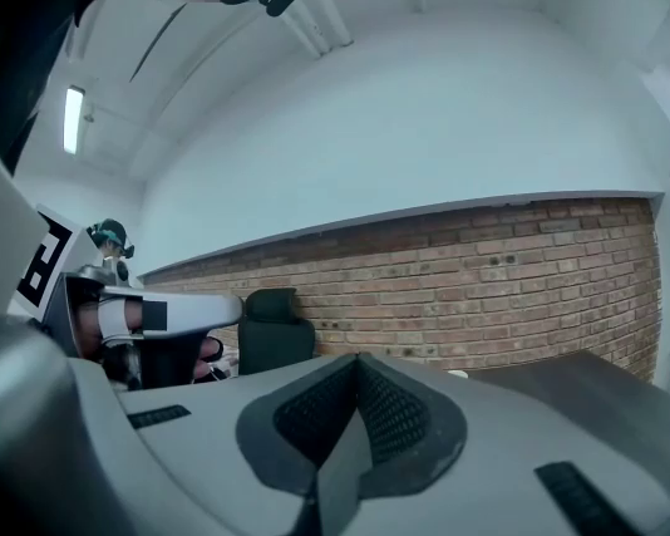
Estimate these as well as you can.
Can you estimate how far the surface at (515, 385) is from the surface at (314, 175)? 112.6 cm
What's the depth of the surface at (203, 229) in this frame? 120.8 cm
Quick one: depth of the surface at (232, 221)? 104.7 cm
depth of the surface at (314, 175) 80.6 cm
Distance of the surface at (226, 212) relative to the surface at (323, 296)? 80.5 cm
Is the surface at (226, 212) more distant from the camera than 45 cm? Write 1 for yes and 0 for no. 1
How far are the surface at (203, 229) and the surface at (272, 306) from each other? 85.5 cm
